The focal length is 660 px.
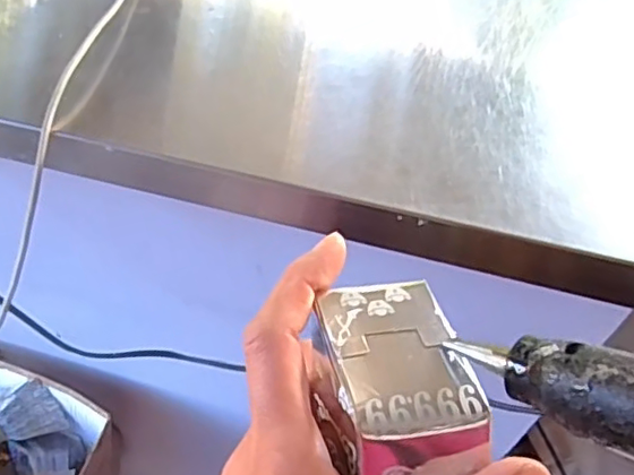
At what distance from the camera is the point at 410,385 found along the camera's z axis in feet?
0.67

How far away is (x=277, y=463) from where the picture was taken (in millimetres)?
191

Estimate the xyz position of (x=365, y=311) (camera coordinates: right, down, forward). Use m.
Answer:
(0.015, 0.024, 0.220)

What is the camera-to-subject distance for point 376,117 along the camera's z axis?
1.883 feet

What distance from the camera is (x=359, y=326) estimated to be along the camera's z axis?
8.50 inches

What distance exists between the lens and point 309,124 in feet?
1.95

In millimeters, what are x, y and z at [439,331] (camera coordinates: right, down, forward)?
(39, 31, 222)

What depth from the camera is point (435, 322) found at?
224 millimetres

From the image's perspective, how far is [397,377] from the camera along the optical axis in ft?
0.68

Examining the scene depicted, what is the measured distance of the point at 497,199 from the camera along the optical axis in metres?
0.35

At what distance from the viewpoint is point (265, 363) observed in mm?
204

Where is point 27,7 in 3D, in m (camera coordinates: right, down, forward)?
(-0.320, -0.254, 0.701)
